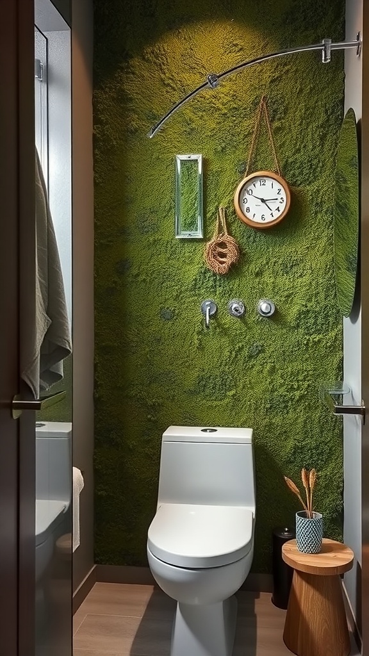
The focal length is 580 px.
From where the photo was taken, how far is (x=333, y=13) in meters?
2.56

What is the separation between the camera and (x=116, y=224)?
2752 mm

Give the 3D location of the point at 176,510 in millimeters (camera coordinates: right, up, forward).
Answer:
(-33, -748, 2383)

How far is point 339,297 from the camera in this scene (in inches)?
98.4

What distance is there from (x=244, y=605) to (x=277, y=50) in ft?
8.06

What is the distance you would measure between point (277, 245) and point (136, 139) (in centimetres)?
83

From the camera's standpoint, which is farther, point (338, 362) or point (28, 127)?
point (338, 362)

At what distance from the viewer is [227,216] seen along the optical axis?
2674 millimetres

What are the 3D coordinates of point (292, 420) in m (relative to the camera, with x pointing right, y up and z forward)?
(0.49, -0.42, 2.64)

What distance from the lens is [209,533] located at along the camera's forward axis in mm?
2127

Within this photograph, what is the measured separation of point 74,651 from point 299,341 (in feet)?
5.05

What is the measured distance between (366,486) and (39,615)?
0.80 m

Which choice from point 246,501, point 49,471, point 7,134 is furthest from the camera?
point 246,501

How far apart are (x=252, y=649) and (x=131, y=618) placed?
0.53 metres

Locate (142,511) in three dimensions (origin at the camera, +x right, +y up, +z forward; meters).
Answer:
(-0.20, -0.87, 2.74)

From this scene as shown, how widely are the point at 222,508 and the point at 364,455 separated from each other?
1176 millimetres

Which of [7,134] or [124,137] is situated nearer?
[7,134]

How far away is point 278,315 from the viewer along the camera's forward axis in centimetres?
263

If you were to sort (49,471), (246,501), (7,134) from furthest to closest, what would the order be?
(246,501) → (49,471) → (7,134)

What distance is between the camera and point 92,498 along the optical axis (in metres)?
2.77

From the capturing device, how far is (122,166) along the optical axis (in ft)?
8.98

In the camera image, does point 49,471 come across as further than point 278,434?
No

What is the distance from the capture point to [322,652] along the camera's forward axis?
209 cm
